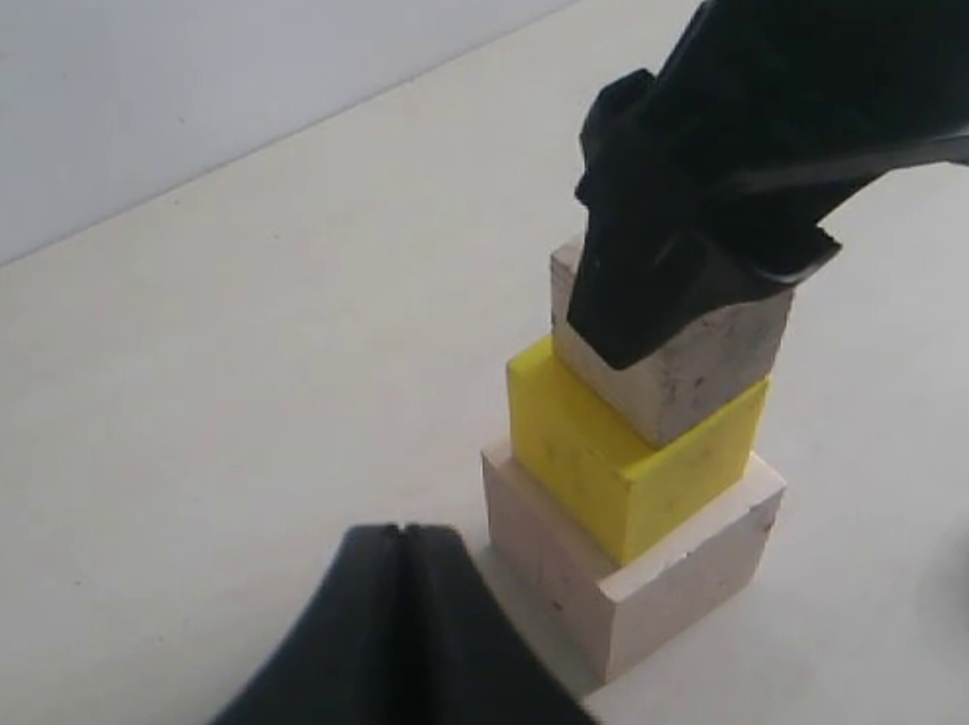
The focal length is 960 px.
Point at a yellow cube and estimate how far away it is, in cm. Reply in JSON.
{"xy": [628, 490], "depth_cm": 29.5}
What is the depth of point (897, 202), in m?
0.533
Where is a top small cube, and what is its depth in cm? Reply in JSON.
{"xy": [724, 353], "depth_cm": 27.2}
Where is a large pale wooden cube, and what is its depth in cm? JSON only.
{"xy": [620, 610], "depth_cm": 33.4}
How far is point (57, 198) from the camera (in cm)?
57.1
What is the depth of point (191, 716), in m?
0.398
